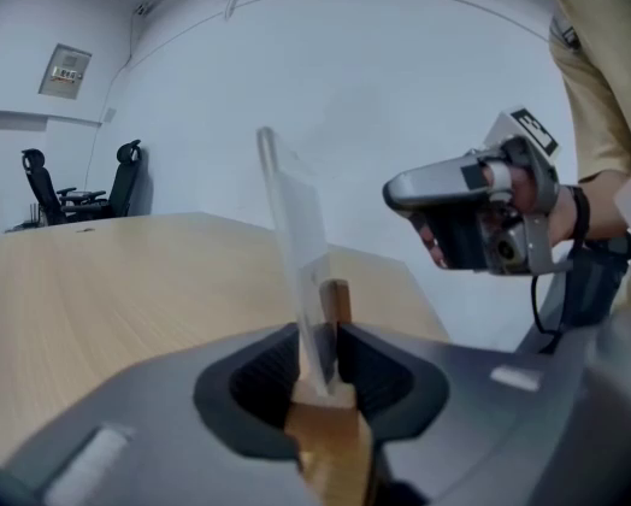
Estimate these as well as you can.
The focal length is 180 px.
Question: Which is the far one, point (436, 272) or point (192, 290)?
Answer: point (436, 272)

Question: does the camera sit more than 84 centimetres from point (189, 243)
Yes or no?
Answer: no

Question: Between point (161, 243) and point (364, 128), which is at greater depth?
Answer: point (364, 128)

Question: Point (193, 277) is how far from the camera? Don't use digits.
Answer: twenty-eight centimetres

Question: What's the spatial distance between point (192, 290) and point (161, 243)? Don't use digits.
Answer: twenty-four centimetres

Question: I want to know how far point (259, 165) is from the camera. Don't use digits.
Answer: seventy centimetres

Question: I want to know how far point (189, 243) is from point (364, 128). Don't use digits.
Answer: sixty-nine centimetres

